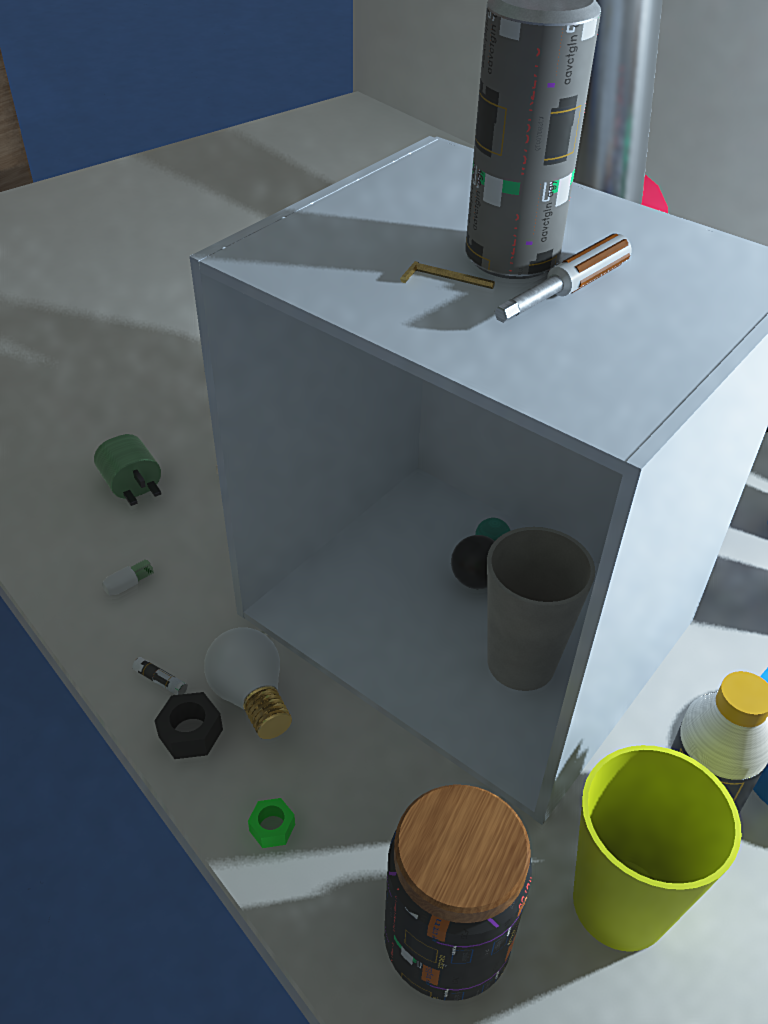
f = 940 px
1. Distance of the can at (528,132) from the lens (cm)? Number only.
45.3
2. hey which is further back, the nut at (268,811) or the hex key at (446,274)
nut
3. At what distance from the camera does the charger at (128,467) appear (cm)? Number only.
80.3
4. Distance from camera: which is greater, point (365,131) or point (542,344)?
point (365,131)
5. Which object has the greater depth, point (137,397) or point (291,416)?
point (137,397)
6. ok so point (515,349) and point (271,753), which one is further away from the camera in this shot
point (271,753)
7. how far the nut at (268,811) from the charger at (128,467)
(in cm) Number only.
33.6
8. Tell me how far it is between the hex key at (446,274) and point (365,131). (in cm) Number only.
102.1
